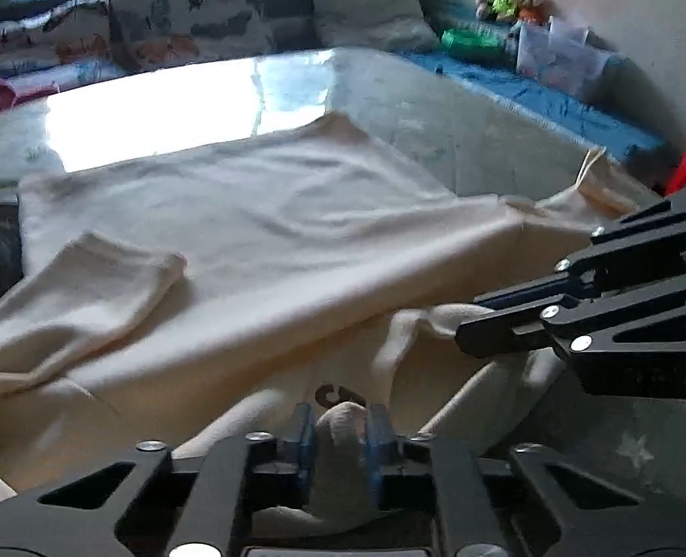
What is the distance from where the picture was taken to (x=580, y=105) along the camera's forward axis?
173.0 cm

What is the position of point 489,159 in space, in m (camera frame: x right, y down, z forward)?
(0.132, -0.109, 0.424)

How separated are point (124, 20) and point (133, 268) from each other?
170.4 centimetres

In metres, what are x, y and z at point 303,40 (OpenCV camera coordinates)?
(-0.175, -1.069, 2.023)

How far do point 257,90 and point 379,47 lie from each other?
1728 mm

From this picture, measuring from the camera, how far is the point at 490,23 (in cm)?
208.4

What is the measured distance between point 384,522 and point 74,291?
0.192m

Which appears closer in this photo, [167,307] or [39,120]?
[167,307]

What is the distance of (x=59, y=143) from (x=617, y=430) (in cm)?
47.4

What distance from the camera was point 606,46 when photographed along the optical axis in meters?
1.793

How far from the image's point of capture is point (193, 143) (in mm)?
392

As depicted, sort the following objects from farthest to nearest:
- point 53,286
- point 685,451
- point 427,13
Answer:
point 427,13 → point 53,286 → point 685,451

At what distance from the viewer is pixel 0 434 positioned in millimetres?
158

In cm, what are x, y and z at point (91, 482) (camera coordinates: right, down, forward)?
(-4.8, 3.8, 7.8)

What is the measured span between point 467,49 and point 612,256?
208.3 cm

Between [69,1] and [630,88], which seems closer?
[69,1]

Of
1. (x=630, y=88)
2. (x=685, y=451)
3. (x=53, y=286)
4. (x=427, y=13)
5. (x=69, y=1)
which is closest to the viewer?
(x=685, y=451)

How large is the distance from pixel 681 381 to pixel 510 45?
7.401ft

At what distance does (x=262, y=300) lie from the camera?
0.764 feet

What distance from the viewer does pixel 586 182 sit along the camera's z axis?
1.218ft

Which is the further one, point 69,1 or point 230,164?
point 69,1

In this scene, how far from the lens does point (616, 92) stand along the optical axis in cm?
184.9

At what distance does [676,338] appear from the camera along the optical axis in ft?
0.412
